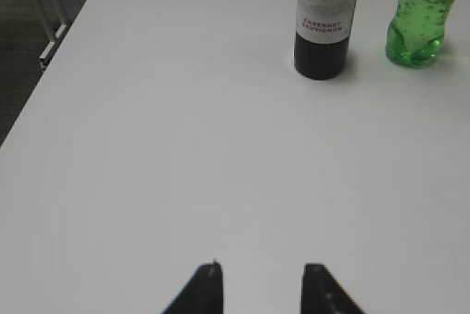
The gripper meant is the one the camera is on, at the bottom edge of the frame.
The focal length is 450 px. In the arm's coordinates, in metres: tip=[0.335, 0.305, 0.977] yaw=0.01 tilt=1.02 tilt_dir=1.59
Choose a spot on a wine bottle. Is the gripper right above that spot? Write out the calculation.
Wine bottle: at (325, 23)
Where the gripper would land: below the image
Gap right in the image ≈ 0.071 m
Gap up in the image ≈ 0.389 m
Image right, in the arm's axes = (cos(yaw), sin(yaw)) = (cos(0.01), sin(0.01)) = (1.000, 0.010)
Image up, in the arm's axes = (-sin(yaw), cos(yaw)) = (-0.010, 1.000)
Move = gap right × image right + gap up × image up = 0.071 × (1.000, 0.010) + 0.389 × (-0.010, 1.000) = (0.067, 0.390) m
Target = tip + move = (0.335, 0.305) + (0.067, 0.390) = (0.402, 0.695) m
Distance to move = √(0.067² + 0.390²) = 0.396 m
Lined up (within 0.02 m)? 0.396 ≥ 0.02, so no
